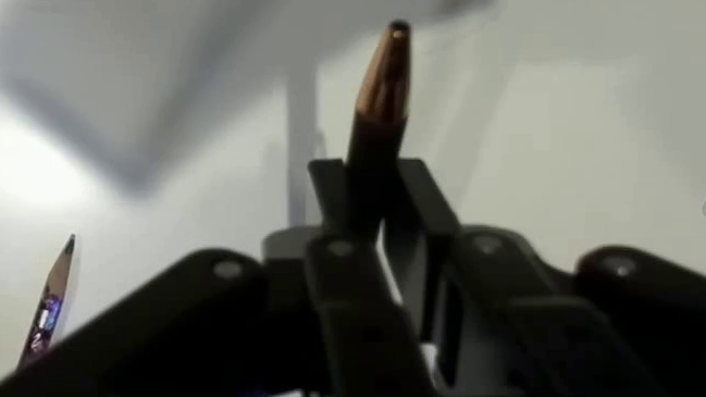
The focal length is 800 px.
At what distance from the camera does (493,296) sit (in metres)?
0.118

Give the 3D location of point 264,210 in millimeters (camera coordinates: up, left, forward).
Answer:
(-4, 30, 272)

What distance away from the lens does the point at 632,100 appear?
0.997 ft

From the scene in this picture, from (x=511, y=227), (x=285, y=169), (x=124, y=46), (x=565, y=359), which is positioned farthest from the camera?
(x=511, y=227)

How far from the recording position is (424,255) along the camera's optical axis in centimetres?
14.5

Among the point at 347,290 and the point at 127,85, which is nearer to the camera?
the point at 347,290

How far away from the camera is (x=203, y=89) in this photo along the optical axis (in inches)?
9.96

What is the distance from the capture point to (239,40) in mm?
251

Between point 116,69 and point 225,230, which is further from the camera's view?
point 225,230

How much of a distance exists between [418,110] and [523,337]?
18.0cm

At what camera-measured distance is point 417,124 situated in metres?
0.279

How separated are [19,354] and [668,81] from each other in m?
0.249

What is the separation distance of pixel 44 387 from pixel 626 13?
25.5 centimetres

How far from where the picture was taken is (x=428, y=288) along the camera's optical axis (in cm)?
14.4

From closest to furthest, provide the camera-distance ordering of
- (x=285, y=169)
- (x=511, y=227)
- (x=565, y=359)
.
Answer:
(x=565, y=359) < (x=285, y=169) < (x=511, y=227)

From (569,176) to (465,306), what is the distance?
189 mm

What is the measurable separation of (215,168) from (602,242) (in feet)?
0.491

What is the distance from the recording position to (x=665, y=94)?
1.012 feet

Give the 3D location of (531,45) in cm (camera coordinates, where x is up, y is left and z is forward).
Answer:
(5.3, -6.0, 28.4)

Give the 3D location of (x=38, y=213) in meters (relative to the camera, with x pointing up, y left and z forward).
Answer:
(-0.005, 0.102, 0.249)

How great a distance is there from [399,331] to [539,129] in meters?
0.205

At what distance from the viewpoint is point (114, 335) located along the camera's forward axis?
0.336ft

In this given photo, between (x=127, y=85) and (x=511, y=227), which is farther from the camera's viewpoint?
(x=511, y=227)
